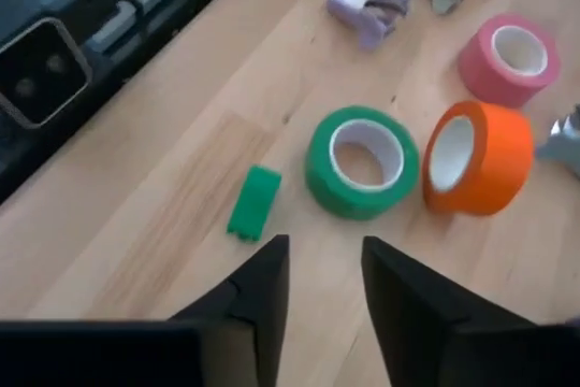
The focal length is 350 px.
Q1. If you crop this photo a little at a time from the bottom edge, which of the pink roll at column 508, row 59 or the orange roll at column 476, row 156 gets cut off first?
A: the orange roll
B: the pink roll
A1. A

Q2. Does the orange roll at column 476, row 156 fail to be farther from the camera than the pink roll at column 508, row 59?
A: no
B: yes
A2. B

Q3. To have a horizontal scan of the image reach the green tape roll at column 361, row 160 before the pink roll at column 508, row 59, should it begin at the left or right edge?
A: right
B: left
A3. B

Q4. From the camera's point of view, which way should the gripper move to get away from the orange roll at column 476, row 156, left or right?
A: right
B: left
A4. B

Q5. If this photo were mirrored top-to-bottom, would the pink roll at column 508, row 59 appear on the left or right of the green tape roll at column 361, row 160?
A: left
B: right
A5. B

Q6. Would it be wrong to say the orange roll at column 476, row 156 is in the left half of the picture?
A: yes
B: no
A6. A

